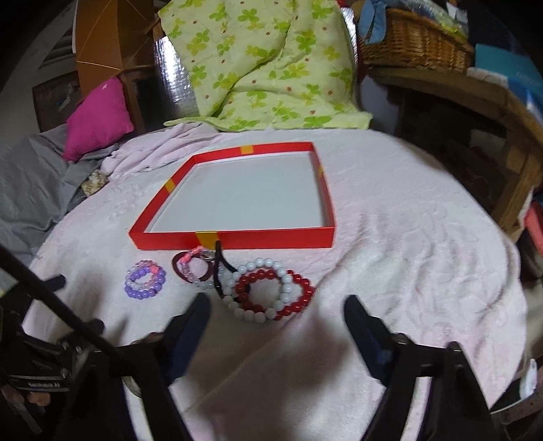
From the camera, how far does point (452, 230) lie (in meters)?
0.229

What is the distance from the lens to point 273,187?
0.322m

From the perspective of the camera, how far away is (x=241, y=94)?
0.743 metres

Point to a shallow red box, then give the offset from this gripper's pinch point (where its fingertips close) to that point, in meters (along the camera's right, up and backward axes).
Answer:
[238,237], offset (-0.041, 0.038, -0.094)

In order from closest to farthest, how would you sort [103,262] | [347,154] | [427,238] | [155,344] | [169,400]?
[169,400] → [155,344] → [427,238] → [103,262] → [347,154]

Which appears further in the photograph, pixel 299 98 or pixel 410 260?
pixel 299 98

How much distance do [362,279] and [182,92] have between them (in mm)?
1189

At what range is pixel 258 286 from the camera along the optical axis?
0.201 m

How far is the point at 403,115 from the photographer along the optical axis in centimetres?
76.4

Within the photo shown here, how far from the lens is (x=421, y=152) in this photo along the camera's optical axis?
1.460 feet

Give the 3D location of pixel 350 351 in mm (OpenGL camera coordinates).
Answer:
(62, -93, -148)

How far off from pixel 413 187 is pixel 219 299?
0.362 metres

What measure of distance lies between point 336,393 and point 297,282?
0.359 feet

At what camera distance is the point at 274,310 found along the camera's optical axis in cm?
17.3

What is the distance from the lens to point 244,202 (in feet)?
0.979

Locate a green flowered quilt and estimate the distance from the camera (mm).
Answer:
[265,68], 689 mm

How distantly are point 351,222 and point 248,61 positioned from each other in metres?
0.858

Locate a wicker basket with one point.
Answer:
(414,41)

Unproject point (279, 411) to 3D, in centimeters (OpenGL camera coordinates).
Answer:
(0.3, -13.2, -12.0)

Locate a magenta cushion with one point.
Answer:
[98,119]

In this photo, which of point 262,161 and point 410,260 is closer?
point 410,260
